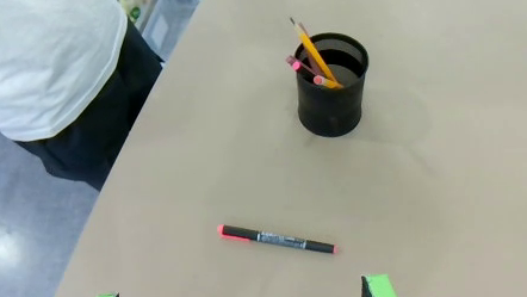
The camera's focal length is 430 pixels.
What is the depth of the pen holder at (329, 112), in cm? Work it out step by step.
Real span ≈ 12.4 cm
Edges: (324, 135), (337, 33)
Span in pixels = √((337 - 324)² + (135 - 33)²) = 103 px
Distance = focal length · real span / span in pixels = 430 · 12.4 / 103 = 51.8 cm
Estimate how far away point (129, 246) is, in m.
0.512
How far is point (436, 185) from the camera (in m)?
0.479
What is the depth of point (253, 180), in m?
0.522
